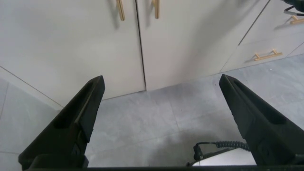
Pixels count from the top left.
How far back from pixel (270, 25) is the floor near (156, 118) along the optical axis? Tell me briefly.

Relative to pixel (270, 25), the floor near (156, 118) is further back by 23.6 centimeters.

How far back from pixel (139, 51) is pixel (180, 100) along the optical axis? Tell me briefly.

Relative to pixel (139, 51), pixel (180, 100) is further back by 35.2 centimeters.

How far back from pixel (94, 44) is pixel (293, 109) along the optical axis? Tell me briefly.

Relative to pixel (94, 44), pixel (293, 109) is further back by 41.0 centimeters.

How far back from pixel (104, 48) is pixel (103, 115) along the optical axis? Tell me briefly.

Relative to pixel (104, 48), pixel (103, 115) is further back by 36.9 centimeters.

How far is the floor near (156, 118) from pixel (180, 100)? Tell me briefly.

The floor near (156, 118) and pixel (180, 100) are 17.0 centimeters apart.

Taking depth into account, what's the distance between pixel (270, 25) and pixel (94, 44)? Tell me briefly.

Pixel (270, 25) and pixel (94, 44) sit about 65.6 centimeters from each other.

